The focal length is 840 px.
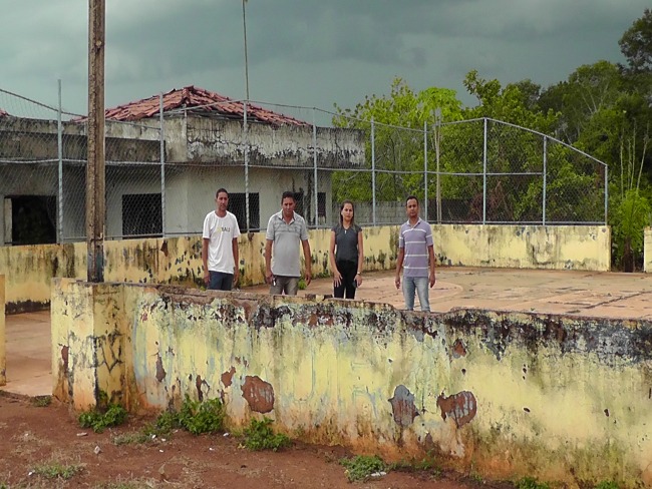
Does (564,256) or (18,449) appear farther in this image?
(564,256)

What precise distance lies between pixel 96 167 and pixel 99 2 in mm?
1360

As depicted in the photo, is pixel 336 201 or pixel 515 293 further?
pixel 336 201

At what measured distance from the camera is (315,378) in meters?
5.70

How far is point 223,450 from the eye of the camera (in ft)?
19.0

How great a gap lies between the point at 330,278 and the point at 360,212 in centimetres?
371

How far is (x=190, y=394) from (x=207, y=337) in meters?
0.48

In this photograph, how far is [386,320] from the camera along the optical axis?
17.6ft

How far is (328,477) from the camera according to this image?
515cm

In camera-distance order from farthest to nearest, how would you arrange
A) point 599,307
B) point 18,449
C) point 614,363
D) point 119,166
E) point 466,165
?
point 466,165 > point 119,166 > point 599,307 > point 18,449 > point 614,363

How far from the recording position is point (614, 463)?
4469 millimetres

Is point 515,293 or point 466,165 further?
point 466,165

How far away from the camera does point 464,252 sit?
803 inches

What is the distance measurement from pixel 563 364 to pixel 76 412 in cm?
389

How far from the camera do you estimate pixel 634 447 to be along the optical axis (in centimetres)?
441

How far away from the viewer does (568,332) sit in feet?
15.2

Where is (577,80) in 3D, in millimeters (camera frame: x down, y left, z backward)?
(-9801, -15017, -50438)

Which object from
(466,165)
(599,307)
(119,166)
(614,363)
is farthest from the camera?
(466,165)

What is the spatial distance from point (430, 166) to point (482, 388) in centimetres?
1962

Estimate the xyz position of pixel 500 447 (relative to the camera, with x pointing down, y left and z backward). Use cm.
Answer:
(118, -101, -490)

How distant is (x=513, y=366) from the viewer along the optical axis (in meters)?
4.86

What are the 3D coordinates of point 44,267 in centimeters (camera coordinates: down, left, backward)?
(34, 422, -1265)

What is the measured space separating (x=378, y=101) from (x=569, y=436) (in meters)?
35.7
